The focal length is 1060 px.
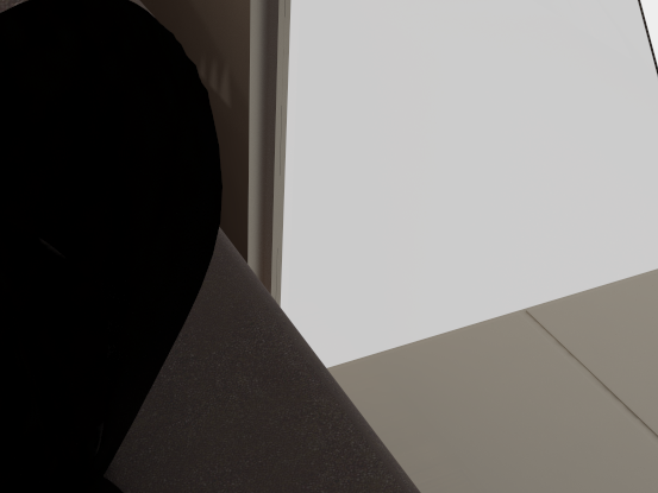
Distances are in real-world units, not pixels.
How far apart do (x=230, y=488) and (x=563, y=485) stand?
44 centimetres

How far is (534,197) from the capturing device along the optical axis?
108cm

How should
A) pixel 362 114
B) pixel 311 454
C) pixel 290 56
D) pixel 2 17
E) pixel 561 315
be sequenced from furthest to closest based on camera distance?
pixel 290 56 → pixel 362 114 → pixel 2 17 → pixel 561 315 → pixel 311 454

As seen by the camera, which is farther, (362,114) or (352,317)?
(352,317)

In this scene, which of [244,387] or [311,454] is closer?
[311,454]

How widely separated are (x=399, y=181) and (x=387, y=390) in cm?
33

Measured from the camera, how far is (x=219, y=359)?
1.00 m

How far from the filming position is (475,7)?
110 cm

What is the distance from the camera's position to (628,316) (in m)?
0.99

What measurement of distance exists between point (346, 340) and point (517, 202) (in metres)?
0.53

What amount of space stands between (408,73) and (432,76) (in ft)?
0.17

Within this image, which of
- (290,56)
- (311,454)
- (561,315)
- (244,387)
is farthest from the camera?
(290,56)

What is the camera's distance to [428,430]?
1.40 metres

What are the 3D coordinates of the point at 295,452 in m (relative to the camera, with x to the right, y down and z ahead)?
(-0.03, 0.18, 0.91)

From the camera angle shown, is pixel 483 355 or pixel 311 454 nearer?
pixel 311 454

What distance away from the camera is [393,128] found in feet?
4.28

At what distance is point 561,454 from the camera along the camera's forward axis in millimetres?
1141

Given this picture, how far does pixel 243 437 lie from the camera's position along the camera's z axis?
92 centimetres

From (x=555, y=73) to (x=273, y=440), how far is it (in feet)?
1.41

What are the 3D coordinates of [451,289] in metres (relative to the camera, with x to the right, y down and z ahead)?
(0.15, 0.05, 1.27)

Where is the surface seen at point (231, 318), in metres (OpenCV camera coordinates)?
(-0.10, 0.07, 1.05)

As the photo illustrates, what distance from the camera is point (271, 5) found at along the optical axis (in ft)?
4.98

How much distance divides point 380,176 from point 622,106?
18.4 inches
